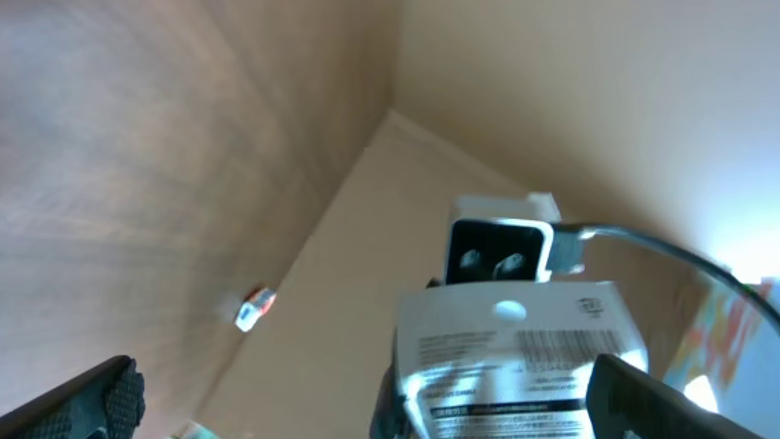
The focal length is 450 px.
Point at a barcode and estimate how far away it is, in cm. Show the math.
Location: (549, 347)
Edge pixels: (520, 347), (619, 347)
Apparent size = 619 − 520 = 99 px
True size ≈ 2.7 cm
Depth = focal length × true size ÷ apparent size = 450 × 2.7 ÷ 99 = 12.3 cm
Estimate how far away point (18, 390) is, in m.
0.296
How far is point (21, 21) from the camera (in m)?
0.168
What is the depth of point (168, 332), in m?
0.495
